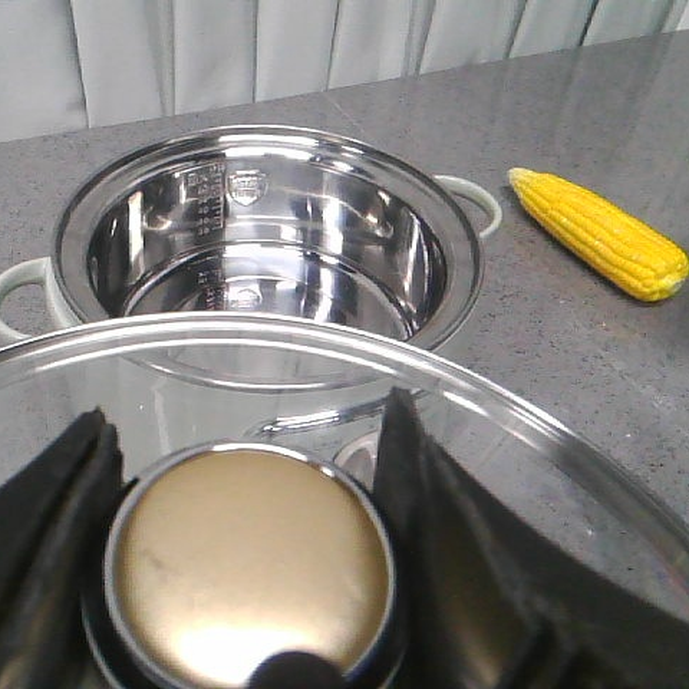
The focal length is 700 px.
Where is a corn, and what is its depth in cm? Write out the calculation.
Position in the image: (616, 244)
Edges: (576, 254), (612, 204)
Apparent span = sqrt((612 - 576)**2 + (254 - 204)**2) = 62 px
Actual span ~ 5.0 cm
Distance = focal length * actual span / apparent span = 700 * 5.0 / 62 = 56.5 cm
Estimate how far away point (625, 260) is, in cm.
55.2
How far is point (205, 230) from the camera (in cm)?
48.7
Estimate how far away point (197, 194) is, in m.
0.474
